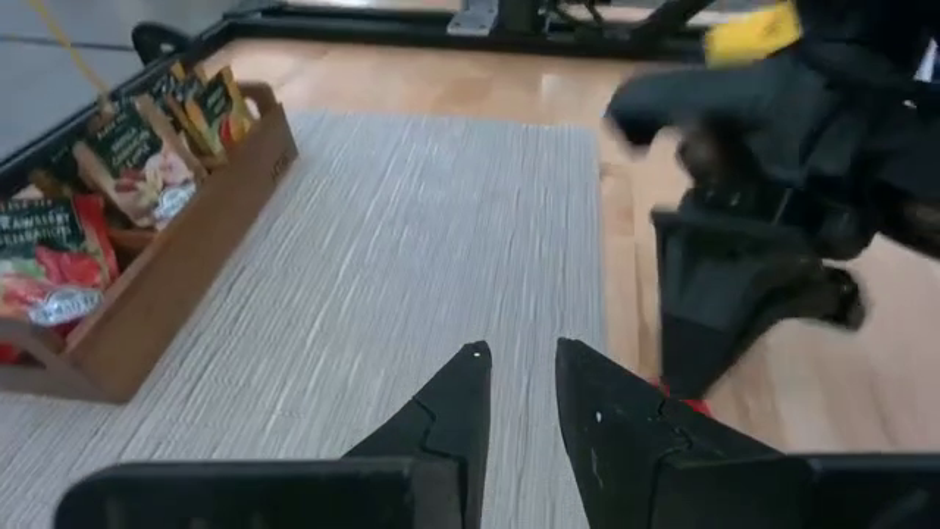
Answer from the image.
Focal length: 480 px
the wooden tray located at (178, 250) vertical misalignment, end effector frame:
down: 2.9 cm
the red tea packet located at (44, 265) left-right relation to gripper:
left
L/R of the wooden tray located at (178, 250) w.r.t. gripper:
left
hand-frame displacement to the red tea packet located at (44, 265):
left: 21.8 cm / down: 2.0 cm / forward: 11.7 cm
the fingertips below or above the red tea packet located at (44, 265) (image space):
below
